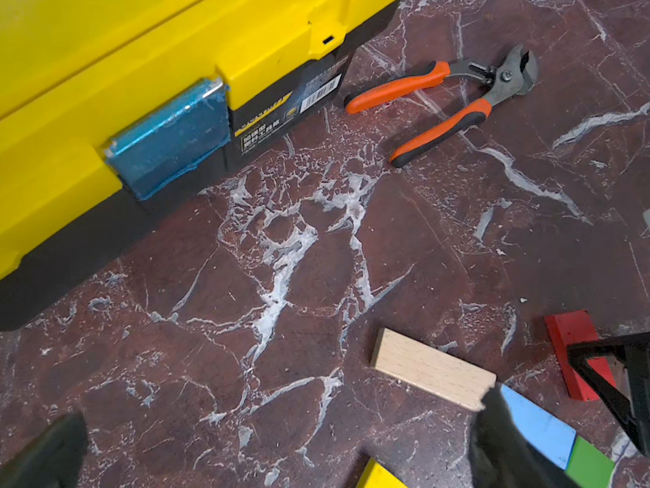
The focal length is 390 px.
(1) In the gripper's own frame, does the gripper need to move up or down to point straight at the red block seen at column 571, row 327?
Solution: down
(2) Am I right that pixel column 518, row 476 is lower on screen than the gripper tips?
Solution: yes
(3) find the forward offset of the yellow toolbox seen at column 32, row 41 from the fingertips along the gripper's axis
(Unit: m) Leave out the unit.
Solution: 0.12
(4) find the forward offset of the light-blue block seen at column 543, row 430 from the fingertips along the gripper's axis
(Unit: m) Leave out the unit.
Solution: 0.13
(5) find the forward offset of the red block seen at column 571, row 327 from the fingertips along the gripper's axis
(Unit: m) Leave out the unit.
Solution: 0.18
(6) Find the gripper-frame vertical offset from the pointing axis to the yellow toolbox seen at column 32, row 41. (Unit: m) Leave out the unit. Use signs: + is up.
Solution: 0.07
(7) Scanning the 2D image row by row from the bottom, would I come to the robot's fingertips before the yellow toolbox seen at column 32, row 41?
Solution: yes
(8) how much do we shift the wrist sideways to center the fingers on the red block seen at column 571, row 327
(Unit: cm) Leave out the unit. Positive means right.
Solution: 24
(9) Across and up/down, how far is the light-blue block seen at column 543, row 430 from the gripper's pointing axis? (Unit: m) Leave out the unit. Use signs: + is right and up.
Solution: 0.20, -0.18
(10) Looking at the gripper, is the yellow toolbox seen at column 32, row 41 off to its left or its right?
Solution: left
